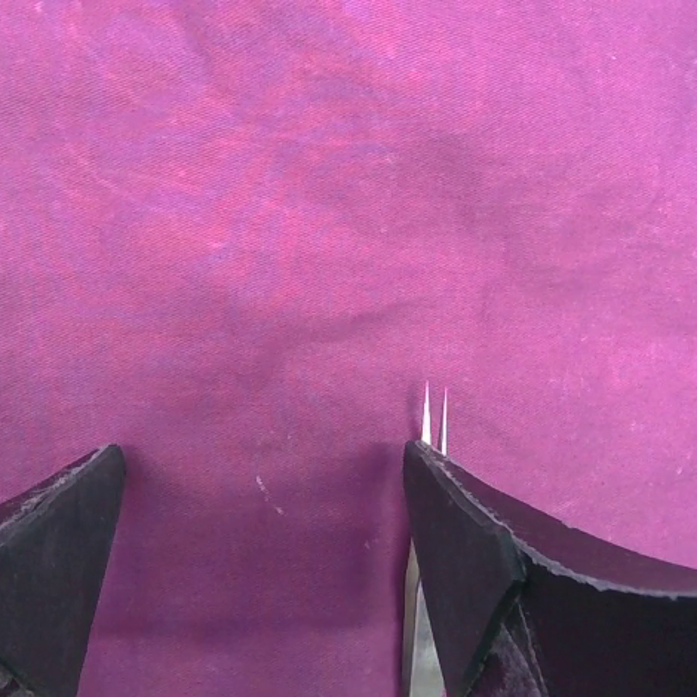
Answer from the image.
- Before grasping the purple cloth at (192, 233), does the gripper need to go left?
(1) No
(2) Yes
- (2) Yes
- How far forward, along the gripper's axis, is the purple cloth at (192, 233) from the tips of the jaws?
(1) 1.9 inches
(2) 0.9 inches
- (1) 1.9 inches
